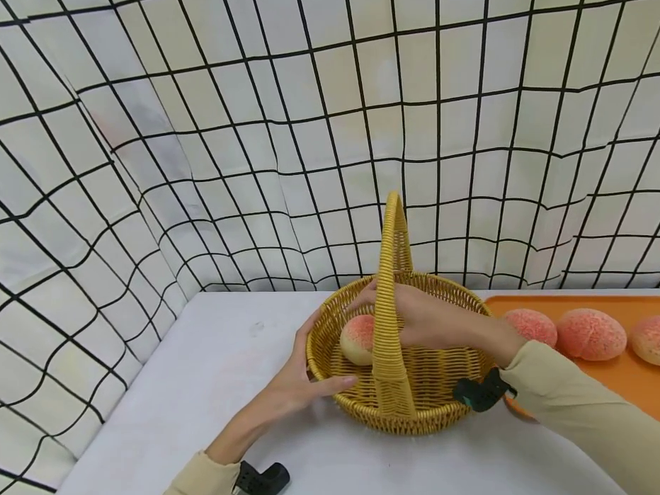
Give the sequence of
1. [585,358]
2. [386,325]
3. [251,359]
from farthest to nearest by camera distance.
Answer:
[251,359] → [585,358] → [386,325]

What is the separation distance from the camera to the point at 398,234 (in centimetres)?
49.1

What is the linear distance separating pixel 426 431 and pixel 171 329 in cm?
45.4

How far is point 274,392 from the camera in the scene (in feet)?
1.322

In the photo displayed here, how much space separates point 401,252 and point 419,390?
0.704 ft

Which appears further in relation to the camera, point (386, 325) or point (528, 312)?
point (528, 312)

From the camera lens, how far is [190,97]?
492 millimetres

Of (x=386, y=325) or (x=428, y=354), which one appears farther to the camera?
(x=428, y=354)

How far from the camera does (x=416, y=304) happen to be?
359 millimetres

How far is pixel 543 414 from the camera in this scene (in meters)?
0.281

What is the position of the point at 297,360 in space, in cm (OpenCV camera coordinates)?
(-4.0, 15.9, 43.8)

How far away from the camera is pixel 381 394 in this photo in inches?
12.73

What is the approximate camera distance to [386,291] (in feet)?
0.917

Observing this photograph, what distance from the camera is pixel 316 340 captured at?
480 millimetres

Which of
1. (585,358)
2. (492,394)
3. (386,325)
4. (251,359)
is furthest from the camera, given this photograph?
(251,359)

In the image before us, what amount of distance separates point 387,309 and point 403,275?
0.270 metres

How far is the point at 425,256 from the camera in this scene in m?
0.626

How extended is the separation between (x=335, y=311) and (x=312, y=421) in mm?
167

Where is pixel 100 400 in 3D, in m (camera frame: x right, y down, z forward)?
(-0.309, 0.230, 0.488)

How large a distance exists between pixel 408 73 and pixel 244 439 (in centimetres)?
50.7

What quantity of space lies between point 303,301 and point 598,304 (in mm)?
498

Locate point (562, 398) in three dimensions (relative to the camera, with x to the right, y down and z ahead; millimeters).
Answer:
(190, 137, 271)
